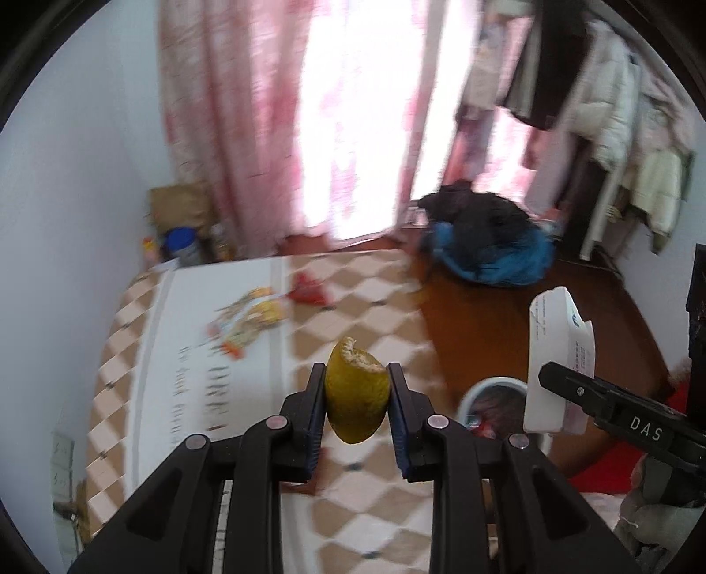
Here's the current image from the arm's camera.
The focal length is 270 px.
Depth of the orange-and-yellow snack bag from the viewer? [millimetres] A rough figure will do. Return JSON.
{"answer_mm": 354}
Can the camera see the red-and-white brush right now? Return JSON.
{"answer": false}
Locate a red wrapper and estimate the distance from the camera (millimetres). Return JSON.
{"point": [309, 289], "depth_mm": 416}
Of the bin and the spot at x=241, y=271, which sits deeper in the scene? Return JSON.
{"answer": "bin"}
